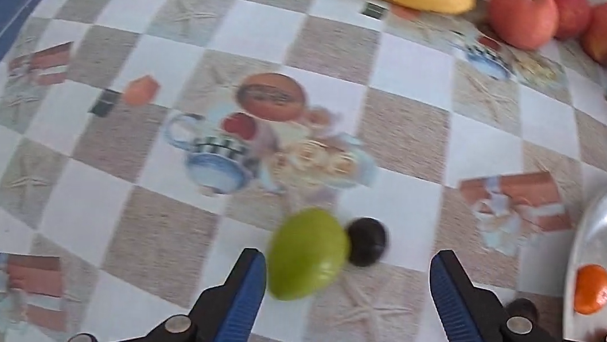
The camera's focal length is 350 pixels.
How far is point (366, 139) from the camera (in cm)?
24.0
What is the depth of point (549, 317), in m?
0.201
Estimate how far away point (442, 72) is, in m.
0.276
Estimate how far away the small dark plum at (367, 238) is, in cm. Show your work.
Real size ≈ 2.8 cm
Edge pixels: (365, 217), (370, 266)
Size in the image = √((370 − 365)² + (266 − 217)²) = 49 px
Distance from the camera = focal length × real size ÷ size in the image = 350 × 2.8 ÷ 49 = 20.0 cm
